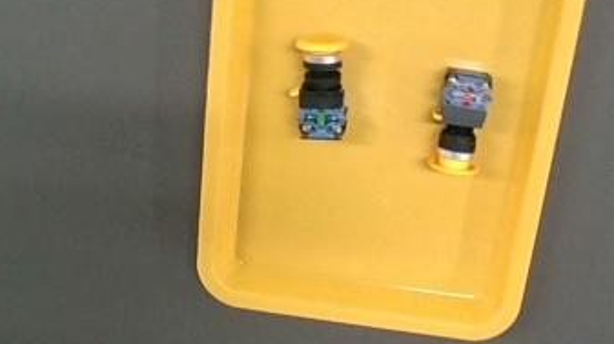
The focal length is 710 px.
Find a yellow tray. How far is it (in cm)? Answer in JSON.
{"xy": [334, 232], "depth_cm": 58.7}
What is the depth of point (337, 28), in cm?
53.9
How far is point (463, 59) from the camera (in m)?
0.539
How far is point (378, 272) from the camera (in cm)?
59.5
